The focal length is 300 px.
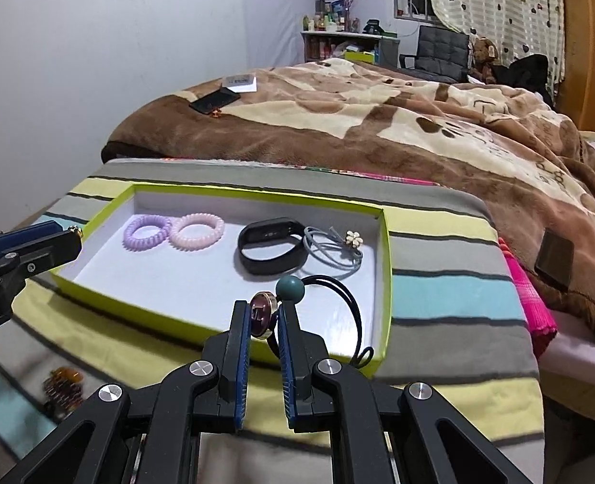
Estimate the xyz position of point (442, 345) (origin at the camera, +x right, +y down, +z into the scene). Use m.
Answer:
(0.108, 0.075, 0.189)

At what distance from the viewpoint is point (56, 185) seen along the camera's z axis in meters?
1.110

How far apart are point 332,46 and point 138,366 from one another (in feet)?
8.883

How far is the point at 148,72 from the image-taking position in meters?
1.271

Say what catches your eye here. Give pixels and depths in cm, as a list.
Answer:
- flower charm (355, 239): 25.8 cm

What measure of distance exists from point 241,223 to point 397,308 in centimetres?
16.9

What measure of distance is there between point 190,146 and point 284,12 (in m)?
2.004

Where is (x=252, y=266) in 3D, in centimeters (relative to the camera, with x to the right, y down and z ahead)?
(-3.6, 2.0, 23.7)

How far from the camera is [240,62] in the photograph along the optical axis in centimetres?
175.1

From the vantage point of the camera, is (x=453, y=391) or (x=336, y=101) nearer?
(x=453, y=391)

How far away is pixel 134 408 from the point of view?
0.060 m

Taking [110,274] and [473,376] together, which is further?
[110,274]

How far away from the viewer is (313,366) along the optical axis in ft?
0.264

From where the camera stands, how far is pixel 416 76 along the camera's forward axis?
1.676 metres

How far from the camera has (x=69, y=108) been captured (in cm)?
100.2

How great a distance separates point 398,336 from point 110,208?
304 millimetres

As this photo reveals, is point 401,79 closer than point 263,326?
No

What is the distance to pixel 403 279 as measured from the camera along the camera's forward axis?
242mm
